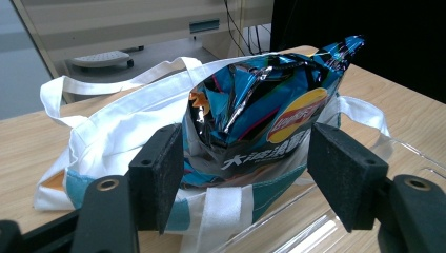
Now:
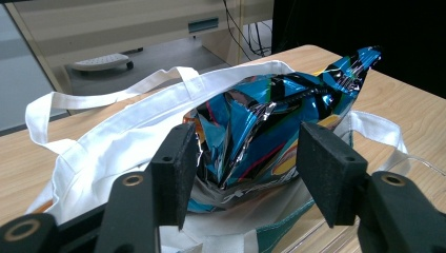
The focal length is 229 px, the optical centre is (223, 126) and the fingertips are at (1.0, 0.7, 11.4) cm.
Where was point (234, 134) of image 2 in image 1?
[236, 94]
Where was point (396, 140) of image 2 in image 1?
[379, 123]
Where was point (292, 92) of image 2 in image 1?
[286, 62]
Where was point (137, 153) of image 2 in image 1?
[141, 134]
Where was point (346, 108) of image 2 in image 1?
[332, 84]
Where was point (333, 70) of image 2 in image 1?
[323, 53]
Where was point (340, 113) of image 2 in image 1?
[327, 88]
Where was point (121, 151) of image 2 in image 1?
[127, 131]
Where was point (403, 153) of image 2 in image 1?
[386, 136]
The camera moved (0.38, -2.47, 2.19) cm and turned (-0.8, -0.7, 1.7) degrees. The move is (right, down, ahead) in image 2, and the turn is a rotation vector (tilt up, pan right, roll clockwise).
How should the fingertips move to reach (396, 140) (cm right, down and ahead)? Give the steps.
In image 1: (379, 123)
Lens distortion: small
Without the rotation = (379, 123) rotated by (0.8, 0.7, -1.7) degrees = (383, 115)
Parallax in y = 115 - 140 = -25 px
Pixels from centre = 115 - 126 = -11 px
Depth = (focal length × move down - pixels from centre × move ahead) / parallax = (229 × (-2.47) - (-11) × 2.19) / (-25) = (-565.63 - (-24.09)) / (-25) = -541.54 / (-25) = 21.7 cm
Right of the camera ≈ 16.6 cm
Down from the camera ≈ 1.3 cm
Offset = (right, down, depth) - fingertips = (16.6, 1.3, 21.7) - (1.0, 0.7, 11.4) = (15.6, 0.6, 10.3) cm
Between the fingers? no
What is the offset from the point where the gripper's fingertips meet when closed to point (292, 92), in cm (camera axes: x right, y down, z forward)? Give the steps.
In image 1: (286, 62)
Lens distortion: small
Without the rotation = (286, 62) rotated by (0.8, 0.7, -1.7) degrees = (287, 56)
Parallax in y = 56 - 92 = -36 px
Pixels from centre = 56 - 126 = -70 px
Depth = (focal length × move down - pixels from centre × move ahead) / parallax = (229 × (-2.47) - (-70) × 2.19) / (-36) = (-565.63 - (-153.3)) / (-36) = -412.33 / (-36) = 11.5 cm
Right of the camera = (x - centre x) × depth / focal length = (292 - 223) × 11.5 / 229 = 3.5 cm
Down from the camera = (y - centre y) × depth / focal length = (92 - 126) × 11.5 / 229 = -1.7 cm
Offset = (right, down, depth) - fingertips = (3.5, -1.7, 11.5) - (1.0, 0.7, 11.4) = (2.5, -2.4, 0.1) cm
Between the fingers? no
